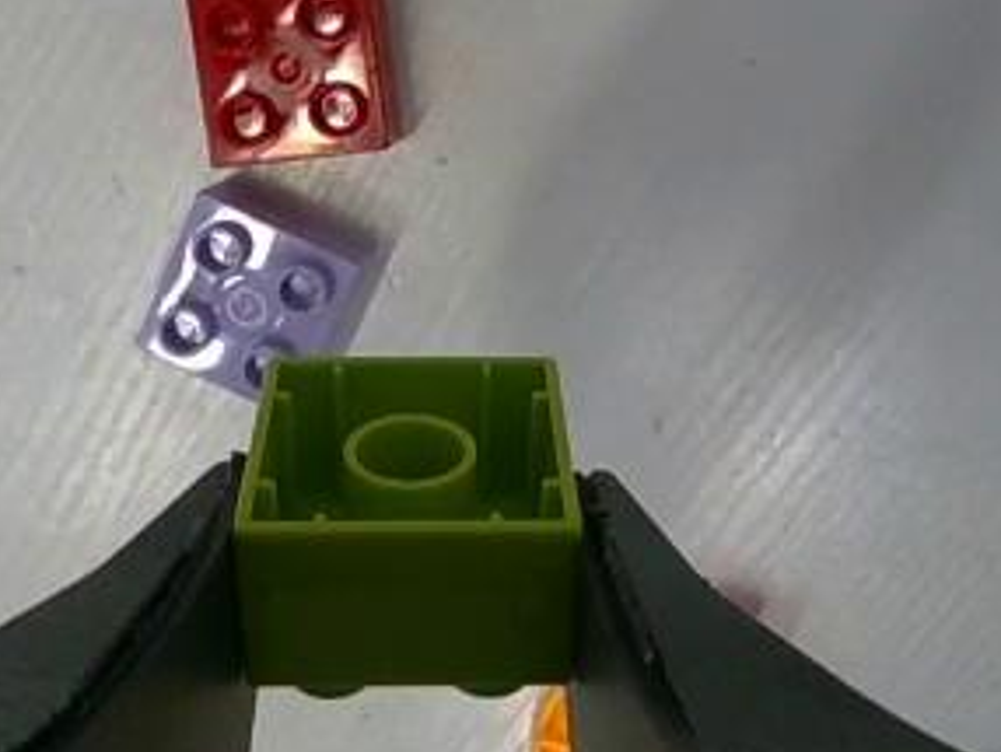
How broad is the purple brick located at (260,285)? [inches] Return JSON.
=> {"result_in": 1.4}
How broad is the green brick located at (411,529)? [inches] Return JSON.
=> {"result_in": 1.2}
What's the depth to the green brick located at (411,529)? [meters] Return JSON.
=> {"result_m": 0.123}
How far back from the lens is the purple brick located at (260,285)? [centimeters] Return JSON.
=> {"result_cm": 24.1}
